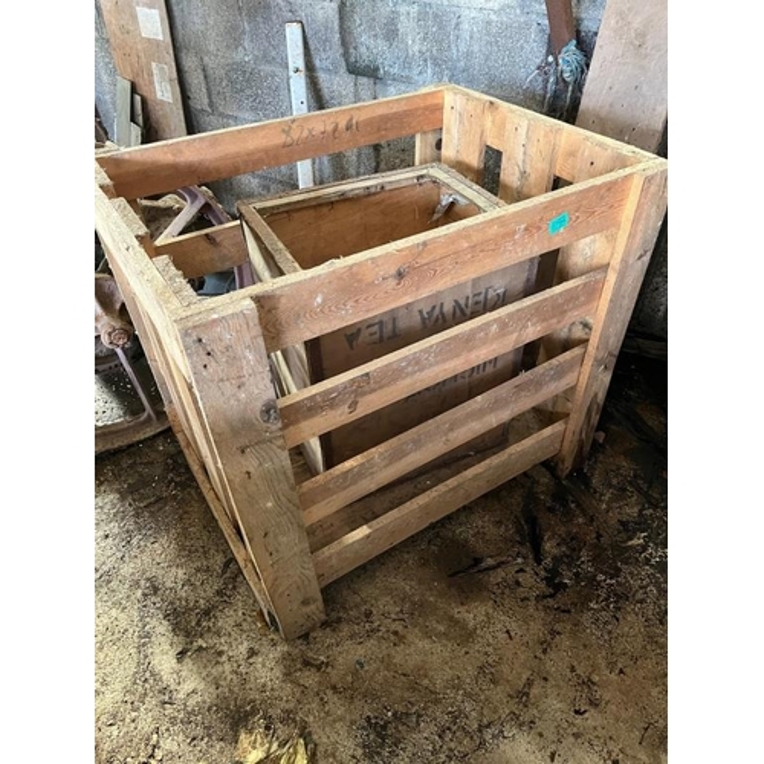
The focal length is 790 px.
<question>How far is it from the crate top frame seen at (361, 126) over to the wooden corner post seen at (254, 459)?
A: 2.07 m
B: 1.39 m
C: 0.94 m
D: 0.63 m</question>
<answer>C</answer>
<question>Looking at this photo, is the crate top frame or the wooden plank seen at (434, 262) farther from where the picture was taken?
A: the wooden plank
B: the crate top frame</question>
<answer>B</answer>
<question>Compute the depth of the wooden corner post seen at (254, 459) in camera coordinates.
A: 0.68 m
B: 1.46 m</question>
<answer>B</answer>
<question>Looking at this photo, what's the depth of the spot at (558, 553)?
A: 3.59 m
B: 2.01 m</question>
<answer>B</answer>
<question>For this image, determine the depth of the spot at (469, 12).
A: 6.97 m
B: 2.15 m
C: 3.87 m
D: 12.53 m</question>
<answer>B</answer>
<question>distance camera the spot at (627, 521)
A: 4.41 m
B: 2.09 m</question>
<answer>B</answer>
